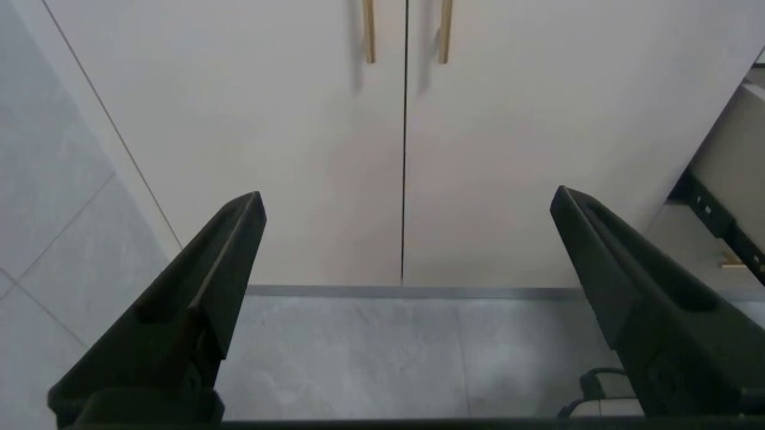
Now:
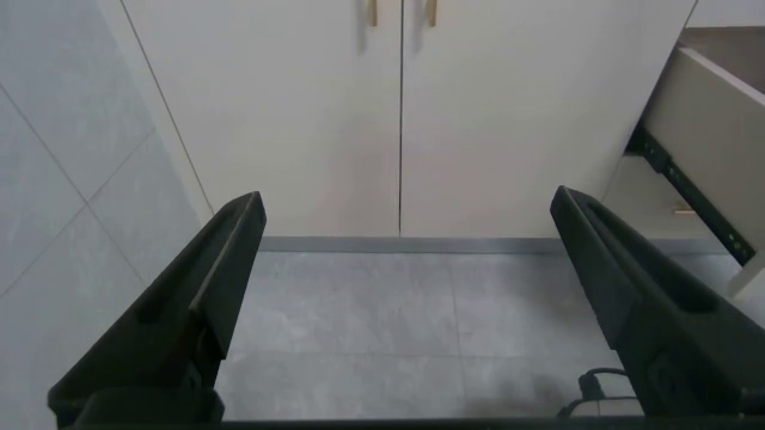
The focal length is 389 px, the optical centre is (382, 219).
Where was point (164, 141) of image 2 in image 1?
[126, 188]
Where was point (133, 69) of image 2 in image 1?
[81, 109]
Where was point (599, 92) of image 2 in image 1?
[644, 136]
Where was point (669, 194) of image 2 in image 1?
[716, 245]
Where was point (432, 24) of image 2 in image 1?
[443, 61]
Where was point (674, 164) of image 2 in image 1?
[738, 228]
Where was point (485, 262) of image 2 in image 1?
[498, 310]
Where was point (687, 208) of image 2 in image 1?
[735, 260]
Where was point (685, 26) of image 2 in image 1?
[756, 61]
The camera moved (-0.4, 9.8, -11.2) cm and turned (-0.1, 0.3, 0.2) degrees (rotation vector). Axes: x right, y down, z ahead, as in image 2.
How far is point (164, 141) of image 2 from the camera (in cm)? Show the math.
Match in image 1: (126, 188)
Lens distortion: small
Corrected for the turn = (126, 188) rotated by (0.1, -0.3, -0.2) degrees = (123, 188)
Disparity in y = 188 − 141 = 47 px
Pixels from centre = 188 − 219 = -31 px
Depth = (focal length × move down − pixels from centre × move ahead) / disparity = (389 × 9.8 − (-31) × (-11.2)) / 47 = (3812.2 − 347.2) / 47 = 3465 / 47 = 73.7 cm
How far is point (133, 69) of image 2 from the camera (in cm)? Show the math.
Match in image 1: (81, 109)
Lens distortion: small
Corrected for the turn = (81, 109) rotated by (0.1, -0.3, -0.2) degrees = (77, 109)
Disparity in x = 77 − 133 = -56 px
Pixels from centre = 77 − 382 = -305 px
Depth = (focal length × move right − pixels from centre × move ahead) / disparity = (389 × (-0.4) − (-305) × (-11.2)) / (-56) = (-155.6 − 3416) / (-56) = -3571.6 / (-56) = 63.8 cm
